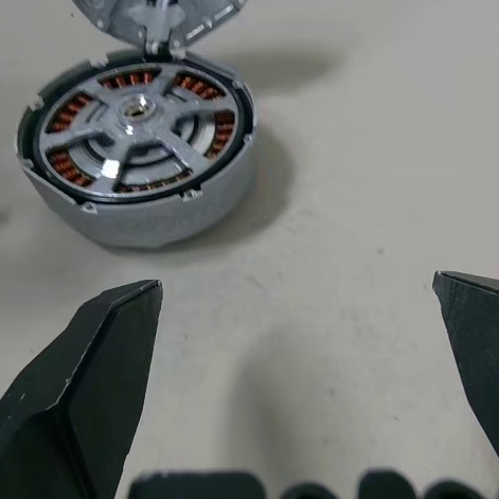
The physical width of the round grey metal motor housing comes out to 88 millimetres.
